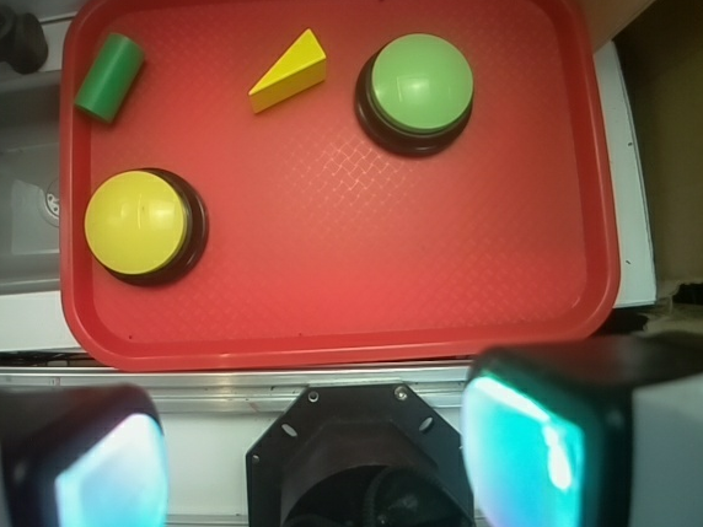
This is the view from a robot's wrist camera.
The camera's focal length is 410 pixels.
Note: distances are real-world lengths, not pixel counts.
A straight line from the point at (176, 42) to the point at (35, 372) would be 11.0 in long.
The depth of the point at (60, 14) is 11.5 in.
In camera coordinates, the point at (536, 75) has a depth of 12.7 in.
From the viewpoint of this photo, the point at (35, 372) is 11.2 in away.
